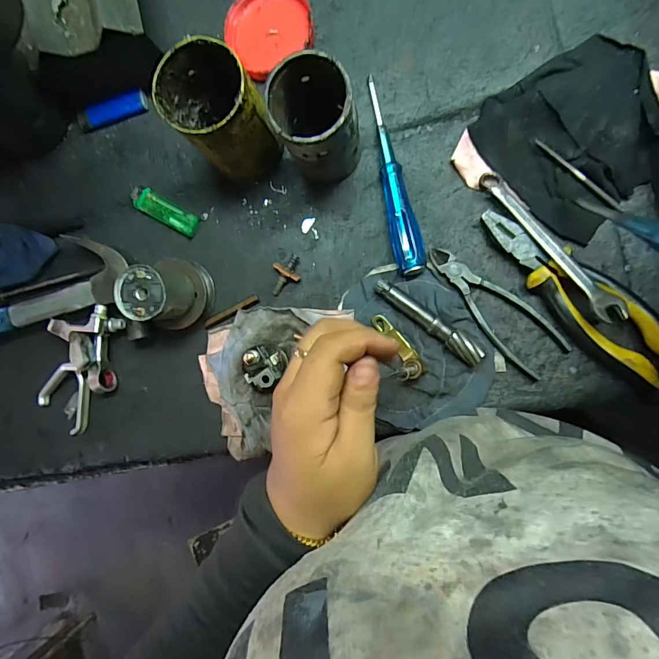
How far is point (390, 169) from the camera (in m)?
0.384
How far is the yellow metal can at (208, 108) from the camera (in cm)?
37.6
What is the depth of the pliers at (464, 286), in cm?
38.5
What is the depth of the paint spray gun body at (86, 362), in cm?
45.7
